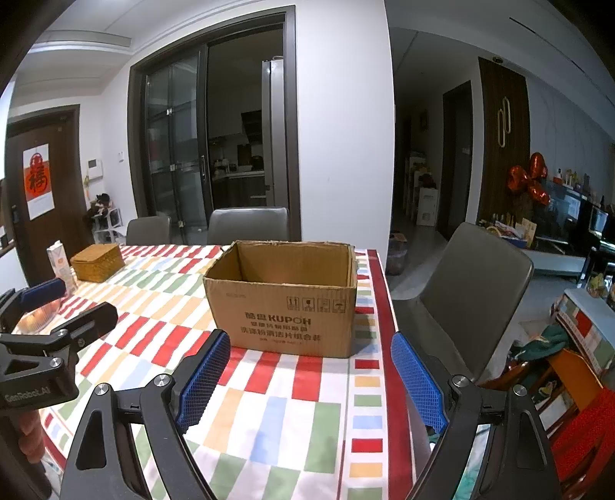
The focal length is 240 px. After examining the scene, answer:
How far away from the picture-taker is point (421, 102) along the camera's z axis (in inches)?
120.52

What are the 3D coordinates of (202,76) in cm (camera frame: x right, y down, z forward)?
(-82.4, -143.5, 123.8)

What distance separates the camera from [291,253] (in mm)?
454

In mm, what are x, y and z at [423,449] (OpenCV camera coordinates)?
(147, 240, 214)

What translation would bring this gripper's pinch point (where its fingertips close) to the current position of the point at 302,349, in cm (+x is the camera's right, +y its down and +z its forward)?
(-1.5, 10.4, 24.8)

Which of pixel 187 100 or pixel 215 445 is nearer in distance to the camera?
pixel 215 445

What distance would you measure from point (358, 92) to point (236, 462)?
1.619 metres

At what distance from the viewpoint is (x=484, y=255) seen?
573 mm

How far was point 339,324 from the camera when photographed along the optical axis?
33.8 centimetres

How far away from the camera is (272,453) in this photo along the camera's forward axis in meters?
0.230

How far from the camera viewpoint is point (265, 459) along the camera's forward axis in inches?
8.69

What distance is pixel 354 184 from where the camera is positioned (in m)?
1.403

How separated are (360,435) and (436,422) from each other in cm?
25.2

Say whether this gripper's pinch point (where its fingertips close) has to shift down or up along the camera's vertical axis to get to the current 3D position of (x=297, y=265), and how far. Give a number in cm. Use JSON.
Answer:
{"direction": "up", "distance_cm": 3.5}

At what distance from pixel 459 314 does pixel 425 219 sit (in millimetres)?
3083

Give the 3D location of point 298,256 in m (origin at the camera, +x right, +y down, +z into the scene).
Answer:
(-0.023, -0.017, 0.454)

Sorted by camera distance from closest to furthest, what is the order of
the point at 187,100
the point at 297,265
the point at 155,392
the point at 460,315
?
1. the point at 155,392
2. the point at 297,265
3. the point at 460,315
4. the point at 187,100

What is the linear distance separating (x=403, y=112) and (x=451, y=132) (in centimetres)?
137.2

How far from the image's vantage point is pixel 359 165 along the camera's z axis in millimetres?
1346

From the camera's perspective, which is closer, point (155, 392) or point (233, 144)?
point (155, 392)

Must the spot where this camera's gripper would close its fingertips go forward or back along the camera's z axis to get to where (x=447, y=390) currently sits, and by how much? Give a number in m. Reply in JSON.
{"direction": "back", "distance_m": 0.060}

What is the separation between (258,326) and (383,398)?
0.740 feet

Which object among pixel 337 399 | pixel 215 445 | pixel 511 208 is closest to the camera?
pixel 215 445

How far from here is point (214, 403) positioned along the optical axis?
0.294 m

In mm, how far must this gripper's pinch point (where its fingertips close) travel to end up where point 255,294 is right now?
216

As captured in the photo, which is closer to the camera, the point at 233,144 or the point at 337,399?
the point at 337,399

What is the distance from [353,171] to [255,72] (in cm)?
277.8
